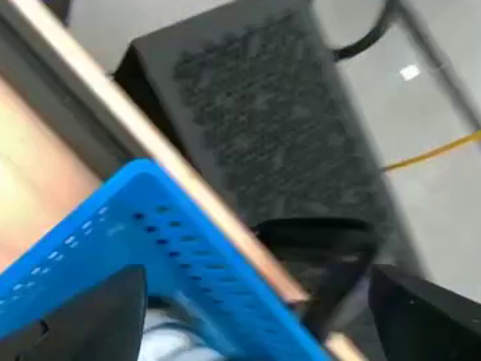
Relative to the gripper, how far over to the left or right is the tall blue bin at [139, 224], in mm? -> Should be 41 mm to the left.
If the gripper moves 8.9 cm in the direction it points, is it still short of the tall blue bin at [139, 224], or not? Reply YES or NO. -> NO
